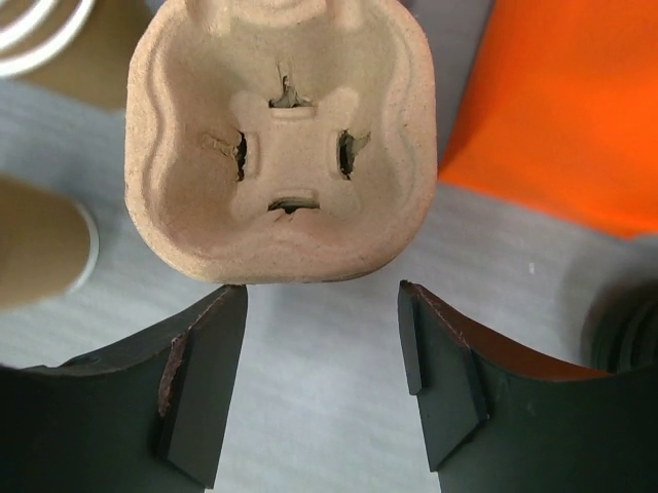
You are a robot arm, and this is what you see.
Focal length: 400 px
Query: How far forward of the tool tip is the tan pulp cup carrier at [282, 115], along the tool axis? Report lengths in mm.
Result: 70 mm
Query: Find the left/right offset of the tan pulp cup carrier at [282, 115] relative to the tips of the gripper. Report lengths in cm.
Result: left by 1.8 cm
